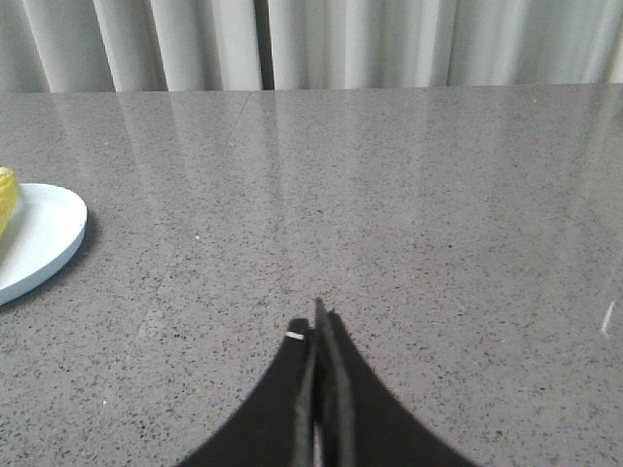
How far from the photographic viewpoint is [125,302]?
1.198 feet

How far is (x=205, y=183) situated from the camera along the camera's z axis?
20.30 inches

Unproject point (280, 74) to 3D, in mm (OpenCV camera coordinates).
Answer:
(-44, -236, 767)

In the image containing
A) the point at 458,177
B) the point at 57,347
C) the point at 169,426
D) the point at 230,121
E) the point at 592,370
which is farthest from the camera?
the point at 230,121

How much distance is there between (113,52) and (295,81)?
284 millimetres

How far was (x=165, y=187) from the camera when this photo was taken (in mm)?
513

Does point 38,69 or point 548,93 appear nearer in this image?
point 548,93

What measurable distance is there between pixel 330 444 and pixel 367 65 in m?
0.737

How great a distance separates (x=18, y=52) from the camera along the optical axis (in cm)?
77.1

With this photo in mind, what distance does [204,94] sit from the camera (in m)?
0.755

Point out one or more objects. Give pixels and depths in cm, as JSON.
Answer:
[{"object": "plate", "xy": [49, 244], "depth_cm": 42.1}]

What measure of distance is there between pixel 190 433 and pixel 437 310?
0.184 meters

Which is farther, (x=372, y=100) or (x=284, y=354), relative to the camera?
(x=372, y=100)

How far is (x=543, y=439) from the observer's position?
0.263 metres

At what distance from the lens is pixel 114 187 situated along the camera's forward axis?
1.696 feet

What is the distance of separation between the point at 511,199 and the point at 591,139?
0.613ft

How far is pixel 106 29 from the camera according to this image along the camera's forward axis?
727 millimetres

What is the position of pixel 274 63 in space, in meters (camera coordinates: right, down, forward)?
(-0.053, -0.250, 0.759)
